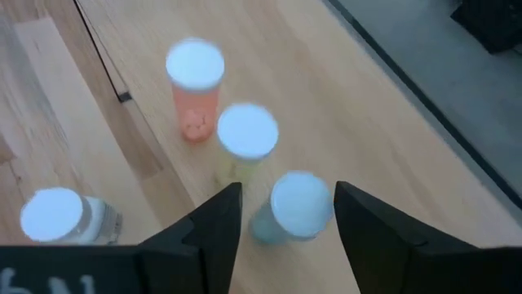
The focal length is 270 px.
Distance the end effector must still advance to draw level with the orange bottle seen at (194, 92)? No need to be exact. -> about 3 cm
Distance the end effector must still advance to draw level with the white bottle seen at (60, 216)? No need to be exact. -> about 7 cm
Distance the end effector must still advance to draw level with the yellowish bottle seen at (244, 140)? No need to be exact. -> about 1 cm
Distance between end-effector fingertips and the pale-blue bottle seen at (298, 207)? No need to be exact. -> about 1 cm
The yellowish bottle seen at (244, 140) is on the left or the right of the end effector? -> left
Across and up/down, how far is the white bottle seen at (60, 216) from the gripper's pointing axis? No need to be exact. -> left 16 cm / down 6 cm
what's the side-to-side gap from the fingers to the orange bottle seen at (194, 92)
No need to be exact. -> left 4 cm
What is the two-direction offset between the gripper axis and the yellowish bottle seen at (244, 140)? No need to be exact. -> left 2 cm / up 2 cm
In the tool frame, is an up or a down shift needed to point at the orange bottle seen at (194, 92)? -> up
